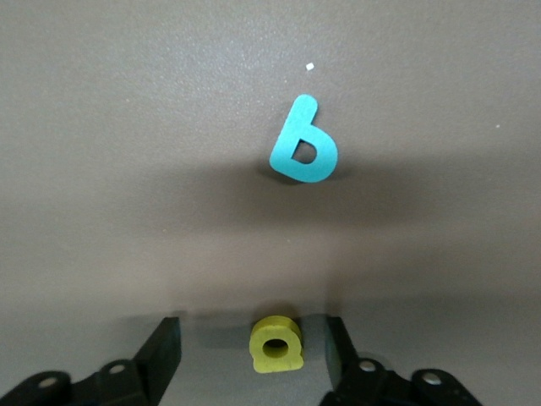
Q1. What's the distance from my viewpoint to the surface at <209, 79>?
A1. about 13.2cm

Q2. the depth at the surface at <428, 157>?
A2. about 13.6cm

Q3. How far is the surface at <254, 200> from where the picture was taken?
A3. about 14.3cm

Q4. Tell me how far into the scene the surface at <412, 234> sits, measured from the camera.
A4. about 14.4cm

Q5. What's the camera depth reading for the surface at <47, 35>?
A5. about 13.1cm

Q6. the depth at the surface at <143, 31>?
A6. about 12.9cm

